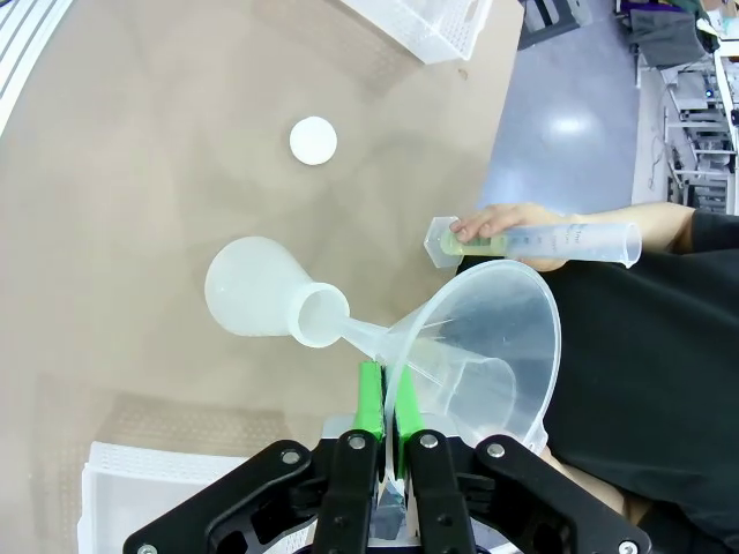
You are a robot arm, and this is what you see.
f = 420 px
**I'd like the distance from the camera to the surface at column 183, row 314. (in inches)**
15.5

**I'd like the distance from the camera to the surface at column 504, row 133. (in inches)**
73.3

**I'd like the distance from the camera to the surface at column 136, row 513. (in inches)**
14.8

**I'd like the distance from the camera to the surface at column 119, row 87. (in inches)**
12.6

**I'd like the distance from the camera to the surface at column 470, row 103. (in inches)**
22.8

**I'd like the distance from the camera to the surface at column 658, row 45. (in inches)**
88.3

